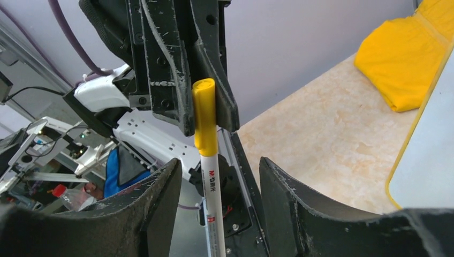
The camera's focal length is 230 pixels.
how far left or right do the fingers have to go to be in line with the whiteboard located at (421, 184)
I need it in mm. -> 274 mm to the right
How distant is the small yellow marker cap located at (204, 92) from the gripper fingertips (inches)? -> Around 2.1 in
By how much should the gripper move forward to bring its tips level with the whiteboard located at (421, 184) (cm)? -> Around 6.6 cm
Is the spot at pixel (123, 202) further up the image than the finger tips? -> No
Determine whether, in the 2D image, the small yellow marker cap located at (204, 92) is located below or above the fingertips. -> Above
